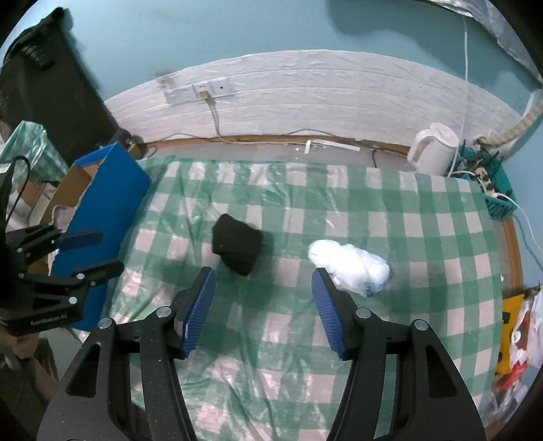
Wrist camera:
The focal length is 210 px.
Which is further off, the spot at pixel (297, 390) or the spot at pixel (321, 206)? Tell me briefly. -> The spot at pixel (321, 206), by depth.
Guess how far the green-checked tablecloth @ (407, 237) is from the lens. Round it. Tell me briefly. -> Roughly 0.23 metres.
How far does the camera sit from the blue cardboard box @ (105, 203)? Round it. Answer in a sentence. -> I'd say 0.26 metres.
Do you have the white kettle in sight? -> Yes
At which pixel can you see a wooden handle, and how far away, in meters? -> I can't tell, because I don't see any wooden handle.
